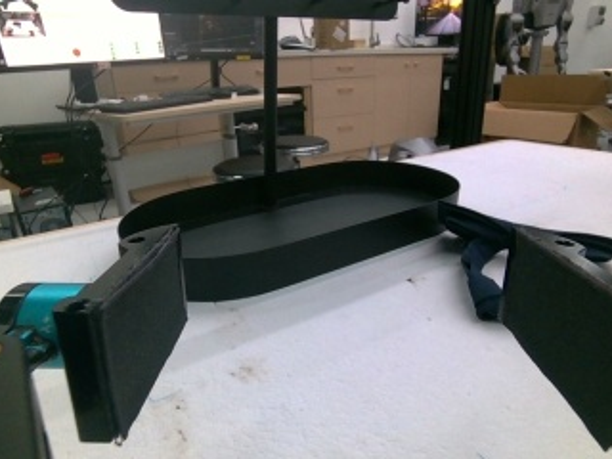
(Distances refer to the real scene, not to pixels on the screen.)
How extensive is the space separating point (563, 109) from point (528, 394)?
221.8 cm

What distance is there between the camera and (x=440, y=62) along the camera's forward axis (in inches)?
140.31

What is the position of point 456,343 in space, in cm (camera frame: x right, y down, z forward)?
(7.7, 5.9, 21.4)

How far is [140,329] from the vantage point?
77 millimetres

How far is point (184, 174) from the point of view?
1.987m

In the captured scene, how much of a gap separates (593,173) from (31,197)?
1.744 metres

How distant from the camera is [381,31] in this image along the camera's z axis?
3457mm

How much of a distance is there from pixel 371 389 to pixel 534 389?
7.1 cm

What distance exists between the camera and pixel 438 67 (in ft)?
11.736

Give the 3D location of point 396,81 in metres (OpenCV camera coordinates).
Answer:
(0.733, -1.196, 3.349)

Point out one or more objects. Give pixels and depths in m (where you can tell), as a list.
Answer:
- tray (299, 224): 0.376 m
- bow tie (492, 255)

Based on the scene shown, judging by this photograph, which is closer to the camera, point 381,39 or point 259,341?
point 259,341

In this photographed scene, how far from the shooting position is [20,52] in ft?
4.409

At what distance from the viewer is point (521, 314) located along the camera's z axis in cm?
9.3

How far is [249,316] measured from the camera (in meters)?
0.243

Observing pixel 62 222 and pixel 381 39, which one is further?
pixel 381 39

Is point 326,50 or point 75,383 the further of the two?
point 326,50

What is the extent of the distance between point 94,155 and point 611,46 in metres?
3.893
